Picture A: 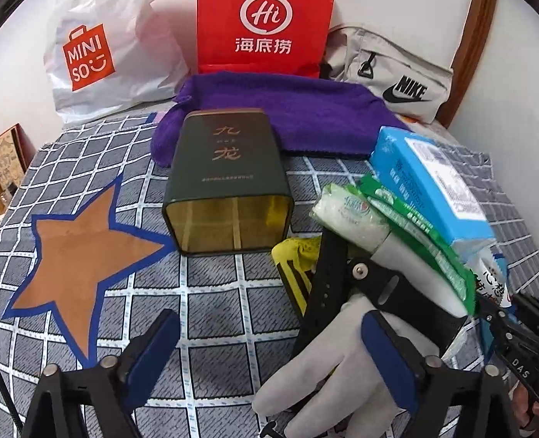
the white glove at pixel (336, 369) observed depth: 9.7 cm.
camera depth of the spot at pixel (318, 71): 38.7 cm.
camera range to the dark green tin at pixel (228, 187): 13.5 cm.
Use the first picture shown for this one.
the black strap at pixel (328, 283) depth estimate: 13.9 cm.
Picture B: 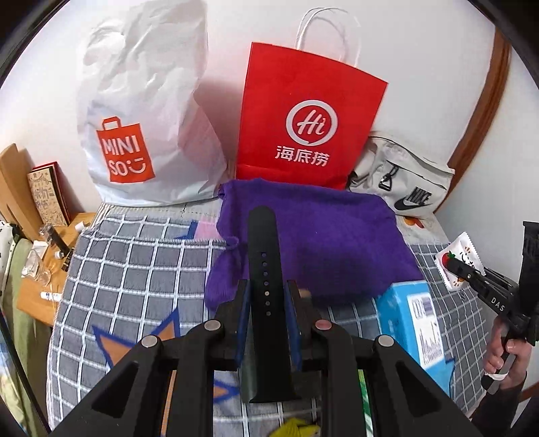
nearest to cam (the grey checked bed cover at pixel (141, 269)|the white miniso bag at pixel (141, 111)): The white miniso bag.
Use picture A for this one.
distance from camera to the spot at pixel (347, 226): 15.0 cm.
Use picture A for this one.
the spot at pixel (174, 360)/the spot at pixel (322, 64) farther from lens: The spot at pixel (322, 64).
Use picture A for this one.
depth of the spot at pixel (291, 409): 10.6 cm.
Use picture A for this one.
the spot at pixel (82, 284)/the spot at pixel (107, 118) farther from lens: The spot at pixel (107, 118).
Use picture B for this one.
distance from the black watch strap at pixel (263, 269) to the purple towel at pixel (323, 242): 23.9 cm.
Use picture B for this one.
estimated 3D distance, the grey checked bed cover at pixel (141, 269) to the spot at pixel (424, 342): 41.4 cm.
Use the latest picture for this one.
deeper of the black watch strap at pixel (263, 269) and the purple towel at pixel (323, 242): The purple towel.
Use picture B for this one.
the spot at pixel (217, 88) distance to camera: 32.1 cm.
